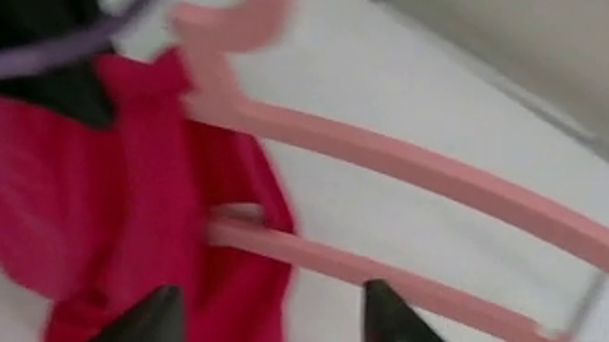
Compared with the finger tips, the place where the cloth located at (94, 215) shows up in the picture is higher.
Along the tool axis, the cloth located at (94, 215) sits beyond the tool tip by 5 inches.
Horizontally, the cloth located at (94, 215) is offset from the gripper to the left.
